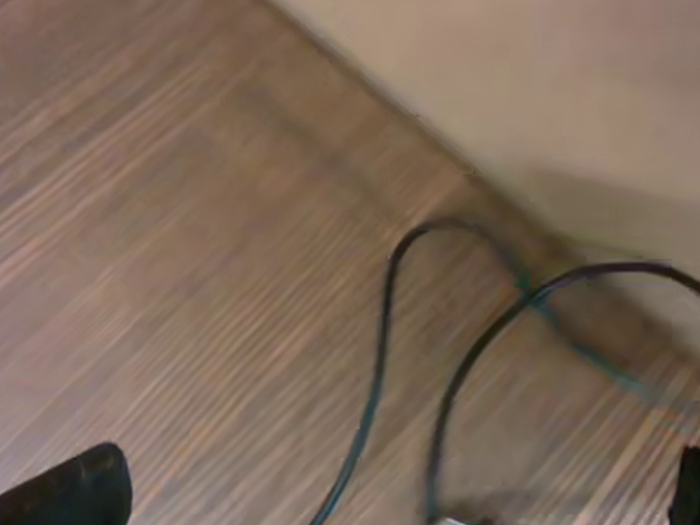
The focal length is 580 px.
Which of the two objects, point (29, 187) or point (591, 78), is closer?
point (591, 78)

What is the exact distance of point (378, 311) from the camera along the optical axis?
226 millimetres

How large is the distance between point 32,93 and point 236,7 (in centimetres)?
9.2

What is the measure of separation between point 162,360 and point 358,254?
8.4cm

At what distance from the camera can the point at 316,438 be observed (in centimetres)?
21.4

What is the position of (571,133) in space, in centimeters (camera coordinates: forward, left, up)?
(17.9, -7.1, 4.1)

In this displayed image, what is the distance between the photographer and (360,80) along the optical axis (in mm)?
254

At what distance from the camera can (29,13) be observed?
26.3 centimetres

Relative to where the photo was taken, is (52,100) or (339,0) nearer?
(339,0)

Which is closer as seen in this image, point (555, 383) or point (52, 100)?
point (555, 383)

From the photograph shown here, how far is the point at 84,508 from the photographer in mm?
86

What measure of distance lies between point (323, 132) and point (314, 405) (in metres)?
0.112

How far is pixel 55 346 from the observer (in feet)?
0.738

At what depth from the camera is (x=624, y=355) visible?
22.0 centimetres

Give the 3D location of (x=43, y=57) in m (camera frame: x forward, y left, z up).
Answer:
(0.257, 0.129, 0.087)

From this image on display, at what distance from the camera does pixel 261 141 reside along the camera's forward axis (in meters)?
0.246

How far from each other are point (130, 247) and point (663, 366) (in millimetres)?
217

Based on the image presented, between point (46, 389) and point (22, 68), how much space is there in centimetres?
13.5

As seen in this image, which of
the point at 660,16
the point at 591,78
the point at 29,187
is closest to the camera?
the point at 660,16

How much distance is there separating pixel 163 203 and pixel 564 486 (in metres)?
0.191

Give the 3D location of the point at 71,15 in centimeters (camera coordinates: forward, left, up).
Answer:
(26.3, 12.0, 10.8)

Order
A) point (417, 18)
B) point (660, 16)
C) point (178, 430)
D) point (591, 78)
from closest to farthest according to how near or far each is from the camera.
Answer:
1. point (660, 16)
2. point (591, 78)
3. point (417, 18)
4. point (178, 430)

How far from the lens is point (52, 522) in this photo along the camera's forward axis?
0.079 metres
